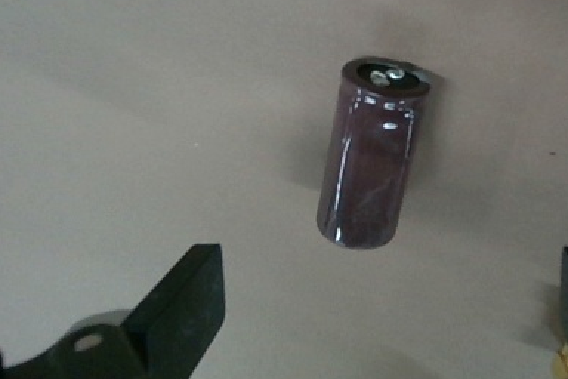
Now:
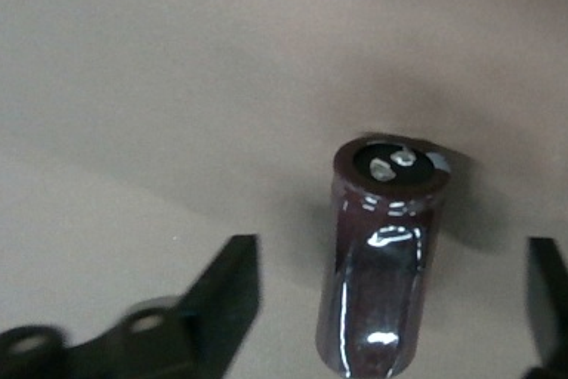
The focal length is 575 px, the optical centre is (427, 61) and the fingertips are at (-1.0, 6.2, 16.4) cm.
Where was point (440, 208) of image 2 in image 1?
[422, 110]
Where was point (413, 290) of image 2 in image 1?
[400, 175]
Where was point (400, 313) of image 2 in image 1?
[388, 193]
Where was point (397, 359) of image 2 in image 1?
[384, 231]
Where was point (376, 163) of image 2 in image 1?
[375, 74]
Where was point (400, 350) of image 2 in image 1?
[387, 223]
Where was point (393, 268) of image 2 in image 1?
[386, 154]
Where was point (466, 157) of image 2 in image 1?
[443, 77]
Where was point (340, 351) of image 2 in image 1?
[339, 223]
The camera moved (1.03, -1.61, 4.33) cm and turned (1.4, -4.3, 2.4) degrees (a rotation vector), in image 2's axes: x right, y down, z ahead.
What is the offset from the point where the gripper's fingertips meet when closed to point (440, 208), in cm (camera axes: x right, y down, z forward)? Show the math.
Same point in image 1: (422, 110)
Lens distortion: small
With the camera's turn undone = (422, 110) rotated by (-1.4, 4.3, -2.4) degrees = (468, 124)
Shift in y = 124 - 208 = -84 px
Pixels from centre = 124 - 61 = 63 px
Depth = (focal length × move down - pixels from centre × move ahead) / shift = (575 × (-1.61) - 63 × 4.33) / (-84) = (-925.75 - 272.79) / (-84) = -1198.54 / (-84) = 14.3 cm
Right of the camera = (x - centre x) × depth / focal length = (440 - 427) × 14.3 / 575 = 0.3 cm
Down from the camera = (y - centre y) × depth / focal length = (208 - 61) × 14.3 / 575 = 3.7 cm
From the fingertips = (right, down, depth) - fingertips = (0.3, 3.7, 14.3) - (-1.0, 6.2, 16.4) = (1.3, -2.5, -2.1) cm
Is that point where the fingertips would close? no
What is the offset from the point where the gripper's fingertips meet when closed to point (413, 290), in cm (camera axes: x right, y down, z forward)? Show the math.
Same point in image 1: (400, 175)
Lens distortion: small
With the camera's turn undone = (400, 175) rotated by (-1.4, 4.3, -2.4) degrees = (448, 190)
Shift in y = 190 - 290 = -100 px
Pixels from centre = 190 - 61 = 129 px
Depth = (focal length × move down - pixels from centre × move ahead) / shift = (575 × (-1.61) - 129 × 4.33) / (-100) = (-925.75 - 558.57) / (-100) = -1484.32 / (-100) = 14.8 cm
Right of the camera = (x - centre x) × depth / focal length = (413 - 427) × 14.8 / 575 = -0.4 cm
Down from the camera = (y - centre y) × depth / focal length = (290 - 61) × 14.8 / 575 = 5.9 cm
From the fingertips = (right, down, depth) - fingertips = (-0.4, 5.9, 14.8) - (-1.0, 6.2, 16.4) = (0.6, -0.3, -1.6) cm
Is that point where the fingertips would close? yes
